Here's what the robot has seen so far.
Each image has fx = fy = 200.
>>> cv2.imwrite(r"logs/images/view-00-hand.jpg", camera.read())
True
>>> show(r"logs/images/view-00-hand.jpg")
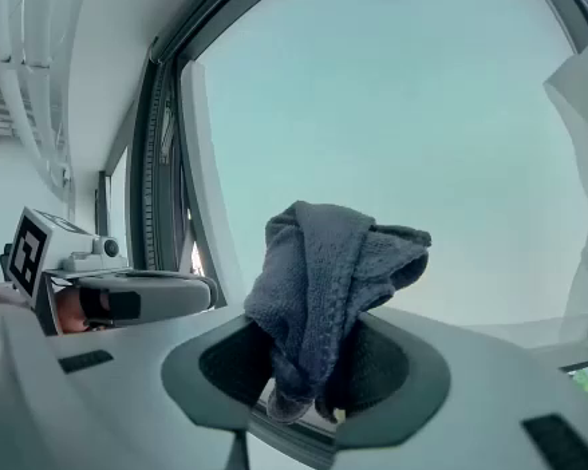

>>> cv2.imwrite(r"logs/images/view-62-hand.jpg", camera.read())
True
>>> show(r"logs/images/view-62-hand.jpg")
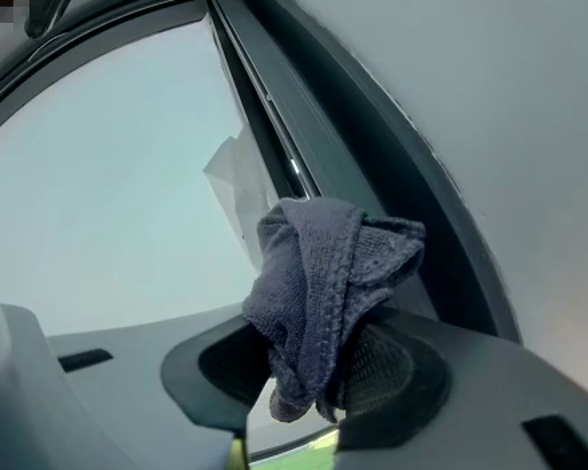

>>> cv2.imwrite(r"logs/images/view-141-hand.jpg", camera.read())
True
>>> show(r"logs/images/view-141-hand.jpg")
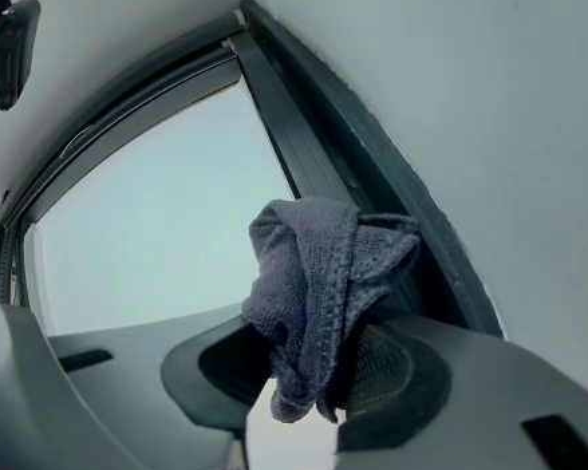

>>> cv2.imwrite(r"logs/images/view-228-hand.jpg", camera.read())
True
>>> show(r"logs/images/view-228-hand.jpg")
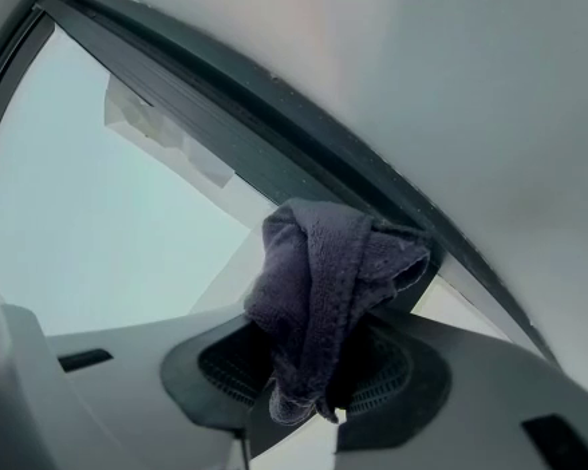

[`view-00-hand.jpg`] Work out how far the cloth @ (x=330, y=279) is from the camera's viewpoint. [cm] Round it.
8
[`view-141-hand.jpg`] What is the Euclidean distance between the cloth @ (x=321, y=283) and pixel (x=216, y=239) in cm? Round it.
26
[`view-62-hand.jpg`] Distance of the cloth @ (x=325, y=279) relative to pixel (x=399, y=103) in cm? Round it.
11
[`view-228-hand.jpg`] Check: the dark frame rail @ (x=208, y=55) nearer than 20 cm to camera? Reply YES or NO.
YES
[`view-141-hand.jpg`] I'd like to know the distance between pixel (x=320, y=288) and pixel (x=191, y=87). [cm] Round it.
42
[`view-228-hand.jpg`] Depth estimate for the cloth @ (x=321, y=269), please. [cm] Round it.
9
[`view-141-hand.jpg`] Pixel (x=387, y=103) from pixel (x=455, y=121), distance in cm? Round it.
5
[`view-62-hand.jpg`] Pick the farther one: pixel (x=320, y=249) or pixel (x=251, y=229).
pixel (x=251, y=229)
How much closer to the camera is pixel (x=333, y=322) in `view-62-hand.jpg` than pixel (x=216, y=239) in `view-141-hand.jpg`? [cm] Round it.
23
